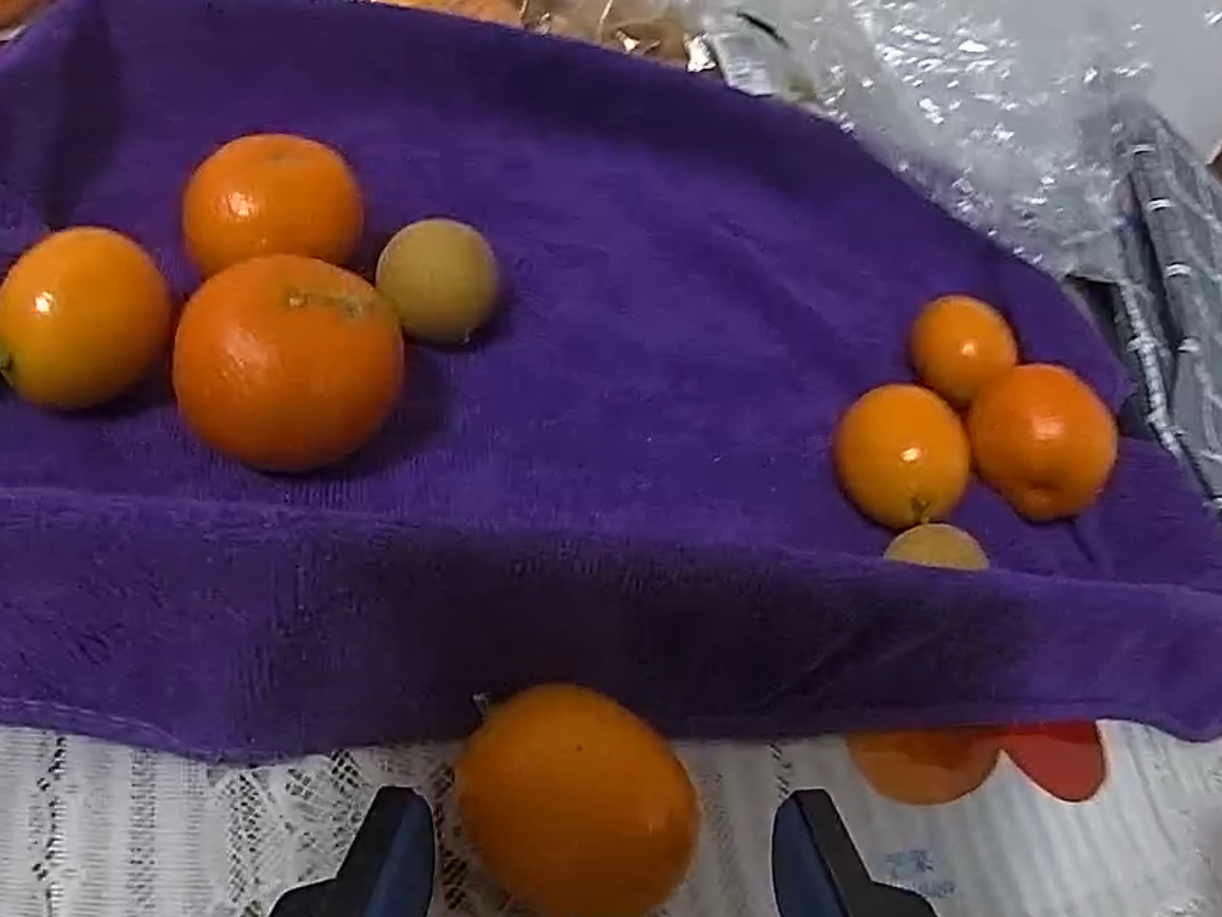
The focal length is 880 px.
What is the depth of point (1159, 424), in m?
0.28
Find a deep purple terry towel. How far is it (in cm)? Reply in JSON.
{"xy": [604, 492], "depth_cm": 17.9}
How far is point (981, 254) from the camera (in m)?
0.28
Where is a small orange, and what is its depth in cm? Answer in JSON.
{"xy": [572, 797], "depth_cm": 11.4}
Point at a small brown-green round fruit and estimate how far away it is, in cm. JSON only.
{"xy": [438, 273], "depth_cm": 17.2}
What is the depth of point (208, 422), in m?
0.14
